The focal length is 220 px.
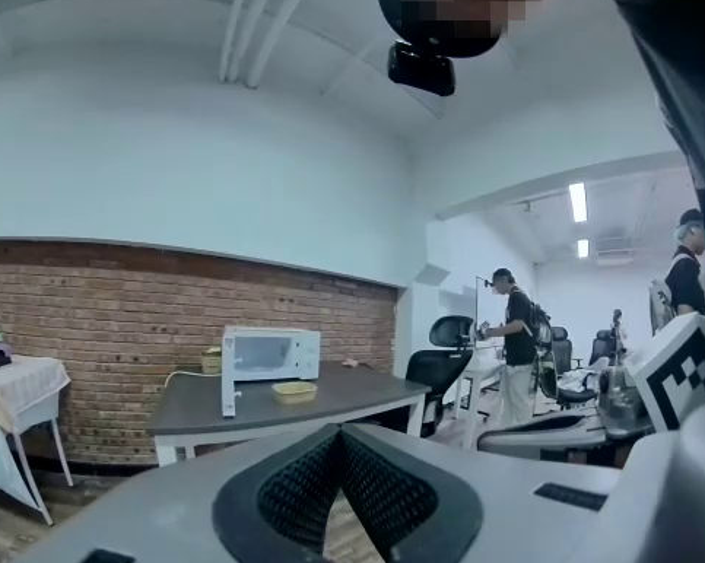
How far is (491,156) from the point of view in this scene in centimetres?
157.9

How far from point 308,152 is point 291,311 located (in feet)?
3.848

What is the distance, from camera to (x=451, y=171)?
6.152 feet

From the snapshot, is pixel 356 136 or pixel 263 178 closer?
pixel 263 178

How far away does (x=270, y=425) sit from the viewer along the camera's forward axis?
0.540m

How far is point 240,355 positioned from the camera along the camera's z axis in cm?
91.6

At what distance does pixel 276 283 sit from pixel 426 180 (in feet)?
5.679

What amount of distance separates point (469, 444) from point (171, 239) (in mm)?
2413

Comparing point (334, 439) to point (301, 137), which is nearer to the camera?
point (334, 439)

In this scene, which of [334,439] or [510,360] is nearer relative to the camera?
[334,439]

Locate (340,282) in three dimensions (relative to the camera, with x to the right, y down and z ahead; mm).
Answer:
(-90, 4, 1714)

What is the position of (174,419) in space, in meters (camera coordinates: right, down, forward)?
(-0.502, 0.374, 0.427)

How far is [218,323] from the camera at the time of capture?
3.758 ft

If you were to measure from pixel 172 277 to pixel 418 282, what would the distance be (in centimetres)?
187.2

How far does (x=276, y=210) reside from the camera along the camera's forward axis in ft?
4.378

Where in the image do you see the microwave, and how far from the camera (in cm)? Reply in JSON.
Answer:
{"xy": [272, 356], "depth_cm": 102.3}

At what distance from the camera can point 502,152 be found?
1499mm

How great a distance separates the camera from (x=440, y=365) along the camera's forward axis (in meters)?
1.151
